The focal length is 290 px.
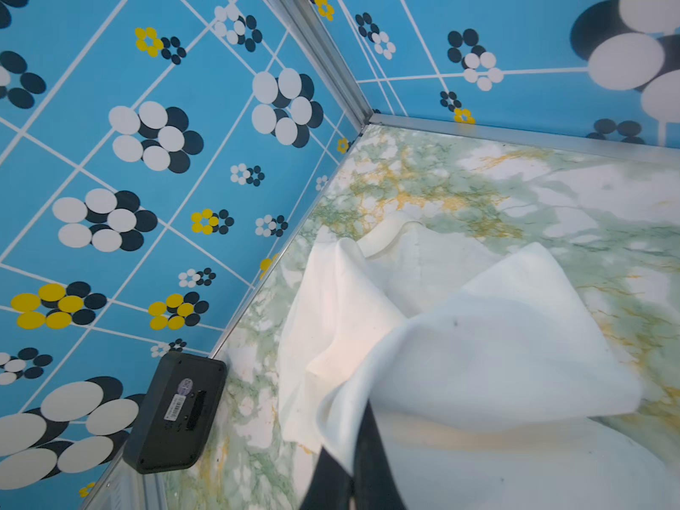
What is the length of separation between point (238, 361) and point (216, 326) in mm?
150

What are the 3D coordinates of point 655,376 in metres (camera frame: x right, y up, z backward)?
(0.249, -0.090, -0.219)

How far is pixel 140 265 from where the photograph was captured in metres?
0.493

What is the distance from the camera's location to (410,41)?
39.7cm

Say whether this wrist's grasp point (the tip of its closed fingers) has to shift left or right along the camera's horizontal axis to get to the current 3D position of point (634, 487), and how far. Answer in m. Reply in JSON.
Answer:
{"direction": "right", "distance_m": 0.202}

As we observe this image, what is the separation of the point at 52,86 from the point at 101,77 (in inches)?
2.07

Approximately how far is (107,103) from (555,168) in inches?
22.90

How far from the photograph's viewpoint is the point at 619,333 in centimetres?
24.1

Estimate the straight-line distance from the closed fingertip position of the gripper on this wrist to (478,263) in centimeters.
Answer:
29.0

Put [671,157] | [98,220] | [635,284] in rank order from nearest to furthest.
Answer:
[635,284] < [671,157] < [98,220]

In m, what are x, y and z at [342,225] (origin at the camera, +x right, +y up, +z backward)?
(0.007, 0.050, -0.496)

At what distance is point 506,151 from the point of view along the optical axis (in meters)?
0.370

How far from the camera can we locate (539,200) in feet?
1.055

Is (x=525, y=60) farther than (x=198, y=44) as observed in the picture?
No

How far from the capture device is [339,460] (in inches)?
2.62

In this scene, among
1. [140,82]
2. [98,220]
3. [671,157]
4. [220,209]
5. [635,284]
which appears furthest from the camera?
[220,209]

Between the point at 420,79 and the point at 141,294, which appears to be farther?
the point at 141,294

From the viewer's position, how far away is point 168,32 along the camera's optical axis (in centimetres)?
39.8

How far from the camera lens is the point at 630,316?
241 millimetres

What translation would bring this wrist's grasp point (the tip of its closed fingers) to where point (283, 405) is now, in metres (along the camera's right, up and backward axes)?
(-0.069, -0.122, -0.255)

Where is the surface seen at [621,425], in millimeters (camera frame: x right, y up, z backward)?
(221, -126, -220)

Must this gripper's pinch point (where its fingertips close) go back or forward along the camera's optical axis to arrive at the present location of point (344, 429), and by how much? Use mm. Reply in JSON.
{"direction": "back", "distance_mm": 21}

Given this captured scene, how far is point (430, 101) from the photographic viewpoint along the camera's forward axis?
1.545ft

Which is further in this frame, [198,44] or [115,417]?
[115,417]

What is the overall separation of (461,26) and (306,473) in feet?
1.781

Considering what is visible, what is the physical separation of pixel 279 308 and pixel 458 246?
311mm

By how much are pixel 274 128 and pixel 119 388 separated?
545mm
